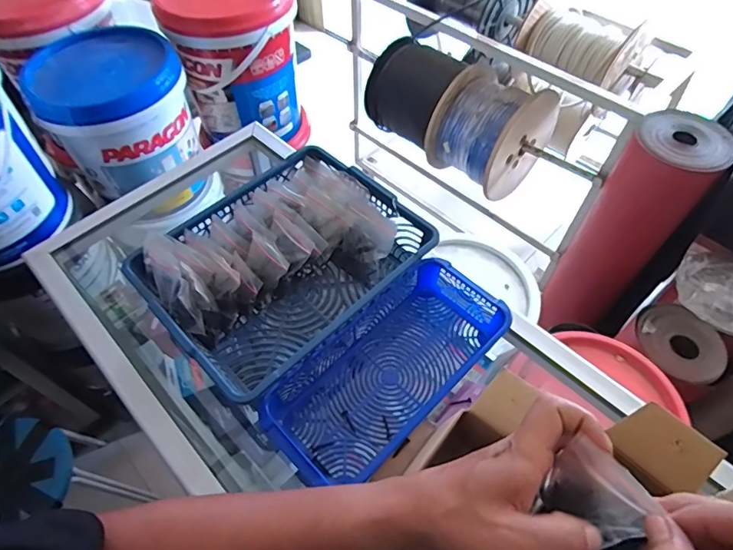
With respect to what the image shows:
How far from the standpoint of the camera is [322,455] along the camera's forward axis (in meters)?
0.46

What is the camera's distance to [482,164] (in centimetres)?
136.9

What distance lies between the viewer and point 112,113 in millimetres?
870

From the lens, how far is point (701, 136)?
43.07 inches

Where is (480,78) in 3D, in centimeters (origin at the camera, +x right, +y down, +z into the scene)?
(35.4, -61.2, 145.7)

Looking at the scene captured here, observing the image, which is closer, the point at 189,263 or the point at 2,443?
the point at 189,263

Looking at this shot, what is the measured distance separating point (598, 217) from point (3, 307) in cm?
145.1

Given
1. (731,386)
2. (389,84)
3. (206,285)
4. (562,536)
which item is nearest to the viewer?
(562,536)

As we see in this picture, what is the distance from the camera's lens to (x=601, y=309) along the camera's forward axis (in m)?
1.43

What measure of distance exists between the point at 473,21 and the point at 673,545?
1.51m

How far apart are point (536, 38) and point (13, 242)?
1.38 meters

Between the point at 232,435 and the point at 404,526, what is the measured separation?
15.38 inches

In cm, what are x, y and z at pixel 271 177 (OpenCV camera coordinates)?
(-12.3, -12.6, 59.2)

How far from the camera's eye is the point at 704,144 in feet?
3.56

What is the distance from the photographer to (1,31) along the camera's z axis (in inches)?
38.88

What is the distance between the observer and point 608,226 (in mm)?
1317

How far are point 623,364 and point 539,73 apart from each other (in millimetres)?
892

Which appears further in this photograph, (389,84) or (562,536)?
(389,84)

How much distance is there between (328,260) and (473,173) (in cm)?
97.1

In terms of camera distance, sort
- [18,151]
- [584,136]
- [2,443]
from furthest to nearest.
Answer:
[584,136] > [2,443] > [18,151]

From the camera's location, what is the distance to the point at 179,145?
1016 millimetres

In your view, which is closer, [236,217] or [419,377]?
[419,377]

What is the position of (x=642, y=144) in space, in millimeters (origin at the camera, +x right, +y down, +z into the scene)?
(654, -309, 1121)
